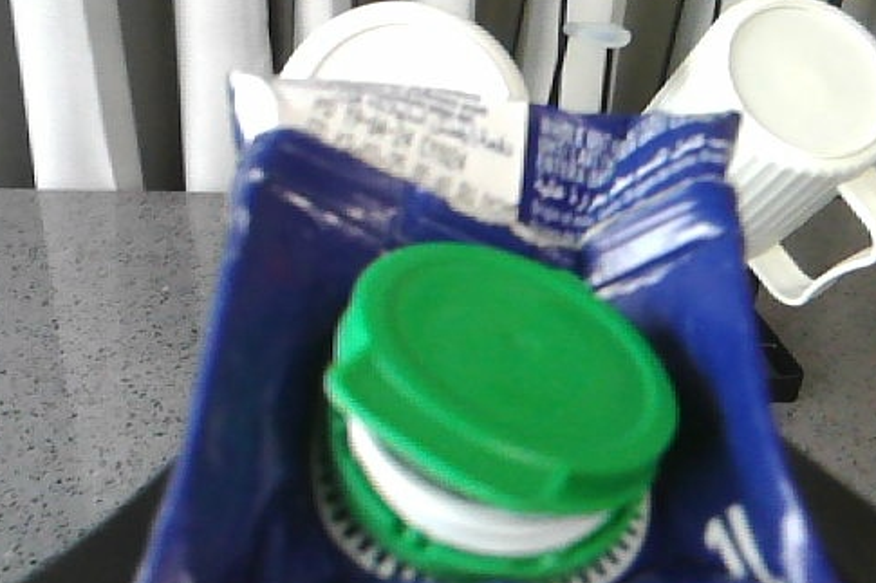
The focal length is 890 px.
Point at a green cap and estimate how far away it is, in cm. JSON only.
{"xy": [484, 363], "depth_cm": 7.9}
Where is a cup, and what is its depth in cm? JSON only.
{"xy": [786, 60], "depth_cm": 31.5}
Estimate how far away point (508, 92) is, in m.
0.284
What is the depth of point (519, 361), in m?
0.081
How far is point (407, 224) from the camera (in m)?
0.102
